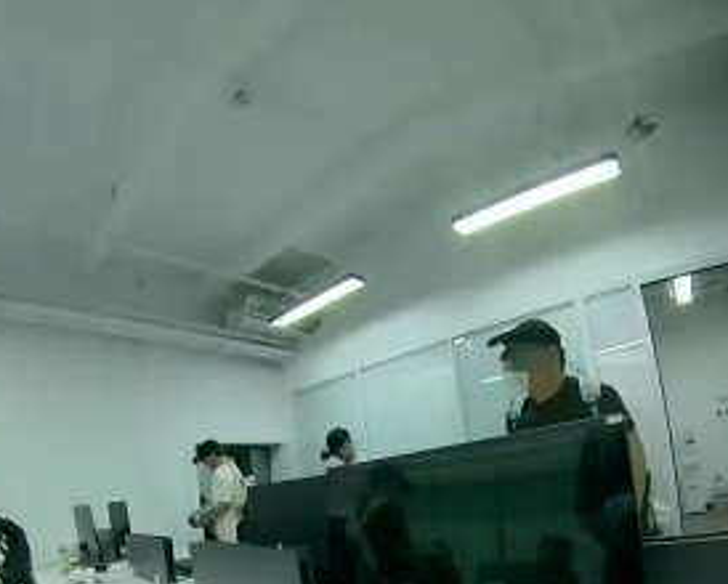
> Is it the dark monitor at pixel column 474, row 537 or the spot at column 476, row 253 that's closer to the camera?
dark monitor at pixel column 474, row 537
